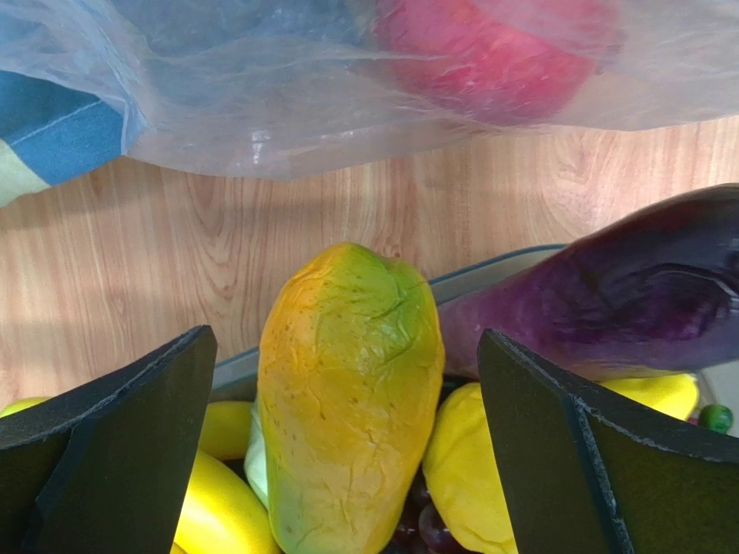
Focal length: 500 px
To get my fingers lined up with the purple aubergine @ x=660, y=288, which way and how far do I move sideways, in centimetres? 7.9 centimetres to the right
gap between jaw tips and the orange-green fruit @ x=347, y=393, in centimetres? 1.5 centimetres
